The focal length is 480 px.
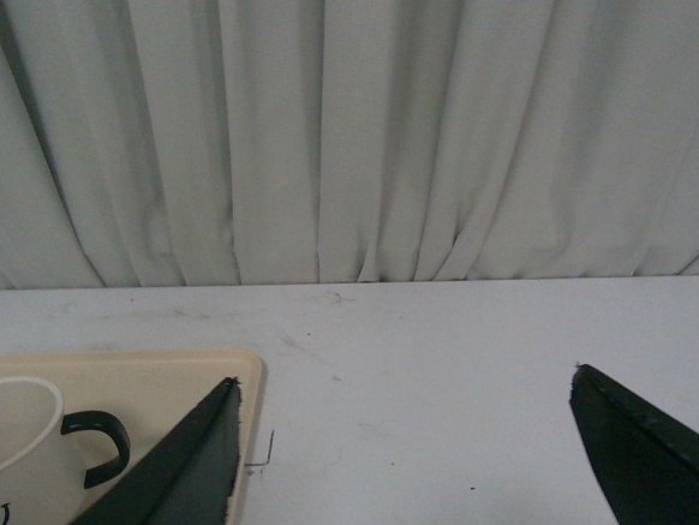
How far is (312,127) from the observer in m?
0.501

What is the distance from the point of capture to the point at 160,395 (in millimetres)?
459

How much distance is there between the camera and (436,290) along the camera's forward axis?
626mm

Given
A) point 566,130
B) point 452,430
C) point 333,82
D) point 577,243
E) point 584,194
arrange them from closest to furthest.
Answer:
point 452,430 < point 333,82 < point 566,130 < point 584,194 < point 577,243

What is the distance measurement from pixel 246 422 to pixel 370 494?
12.8cm

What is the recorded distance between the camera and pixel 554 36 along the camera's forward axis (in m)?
0.464

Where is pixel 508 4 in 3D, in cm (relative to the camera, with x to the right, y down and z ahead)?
(14.2, -23.1, 43.1)

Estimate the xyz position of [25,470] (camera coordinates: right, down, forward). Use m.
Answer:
(-0.207, 0.133, 0.298)

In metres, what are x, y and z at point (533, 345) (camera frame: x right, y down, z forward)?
(0.204, 0.092, 0.526)

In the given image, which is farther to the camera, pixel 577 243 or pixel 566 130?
pixel 577 243

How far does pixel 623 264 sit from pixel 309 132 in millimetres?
448

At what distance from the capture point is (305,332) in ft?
1.797

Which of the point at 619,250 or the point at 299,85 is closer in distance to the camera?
the point at 299,85

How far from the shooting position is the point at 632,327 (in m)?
0.554

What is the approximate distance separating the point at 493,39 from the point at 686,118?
0.238 metres

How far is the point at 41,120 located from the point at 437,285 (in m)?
0.494

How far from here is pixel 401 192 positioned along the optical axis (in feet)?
1.817

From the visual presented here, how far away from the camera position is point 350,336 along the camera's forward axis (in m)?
0.541

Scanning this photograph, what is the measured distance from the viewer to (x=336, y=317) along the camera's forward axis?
1.880ft

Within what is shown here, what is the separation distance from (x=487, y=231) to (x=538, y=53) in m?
0.202

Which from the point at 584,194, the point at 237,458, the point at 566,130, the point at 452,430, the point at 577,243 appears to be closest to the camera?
the point at 237,458

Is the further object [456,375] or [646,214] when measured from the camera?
[646,214]

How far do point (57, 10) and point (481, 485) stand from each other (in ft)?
1.783
